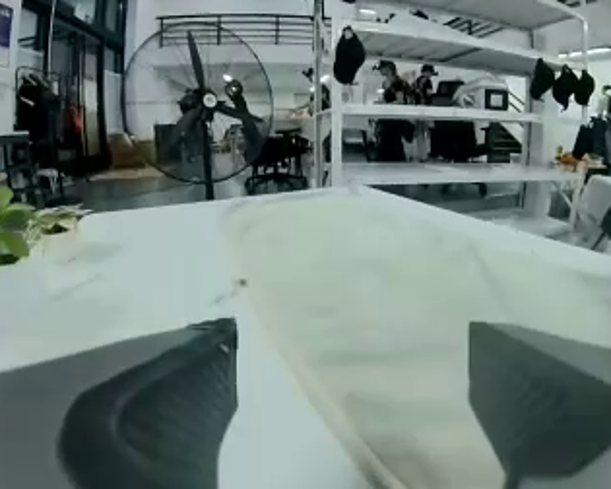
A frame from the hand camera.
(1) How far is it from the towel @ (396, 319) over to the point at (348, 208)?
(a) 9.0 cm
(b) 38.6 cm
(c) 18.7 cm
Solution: b
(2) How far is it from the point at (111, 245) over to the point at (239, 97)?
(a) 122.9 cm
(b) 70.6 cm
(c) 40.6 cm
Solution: a
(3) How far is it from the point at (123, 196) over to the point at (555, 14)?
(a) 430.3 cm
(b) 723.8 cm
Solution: a
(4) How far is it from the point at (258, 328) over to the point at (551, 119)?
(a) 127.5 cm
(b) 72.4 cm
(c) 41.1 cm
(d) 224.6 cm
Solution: d
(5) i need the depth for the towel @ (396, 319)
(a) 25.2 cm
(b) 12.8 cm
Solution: a
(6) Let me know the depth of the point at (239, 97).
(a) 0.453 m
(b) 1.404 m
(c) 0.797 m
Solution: b
